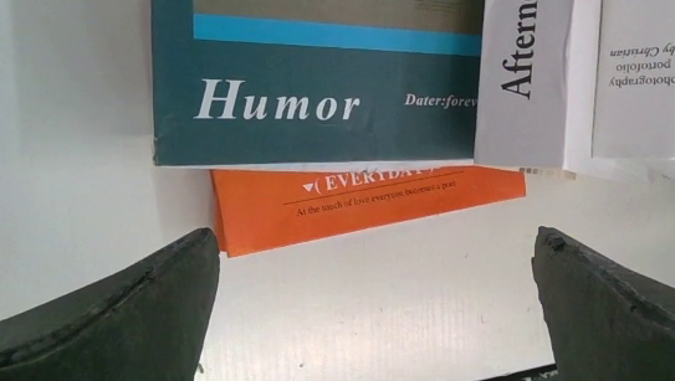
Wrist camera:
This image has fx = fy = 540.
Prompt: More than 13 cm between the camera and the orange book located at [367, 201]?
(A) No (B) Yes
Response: B

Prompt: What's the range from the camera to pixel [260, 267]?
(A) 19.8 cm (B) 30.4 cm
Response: B

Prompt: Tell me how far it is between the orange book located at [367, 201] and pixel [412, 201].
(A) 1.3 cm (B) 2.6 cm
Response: B

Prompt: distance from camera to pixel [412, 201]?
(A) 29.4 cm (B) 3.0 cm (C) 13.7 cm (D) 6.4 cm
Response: A

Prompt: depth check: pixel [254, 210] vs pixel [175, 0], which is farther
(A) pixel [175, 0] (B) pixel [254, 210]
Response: B

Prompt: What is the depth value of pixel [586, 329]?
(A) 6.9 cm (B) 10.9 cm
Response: B

